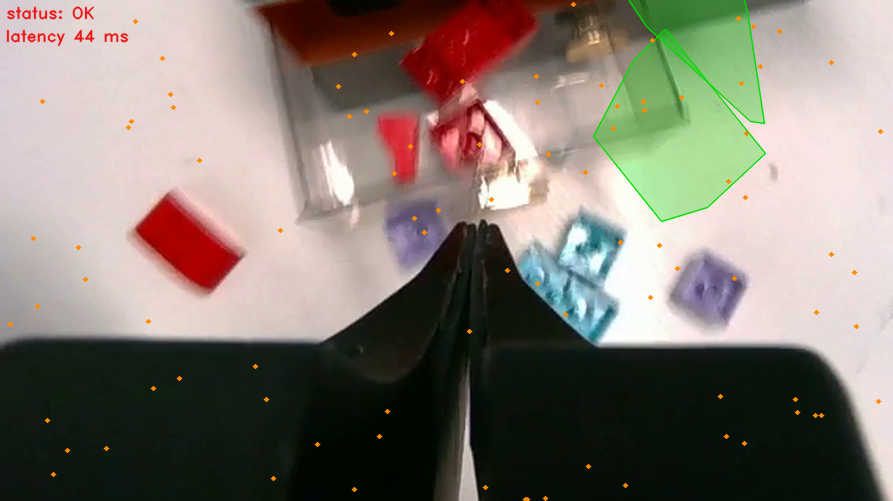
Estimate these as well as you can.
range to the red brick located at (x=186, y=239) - 36.2 centimetres
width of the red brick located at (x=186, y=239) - 3.1 centimetres
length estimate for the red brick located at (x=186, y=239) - 5.7 centimetres
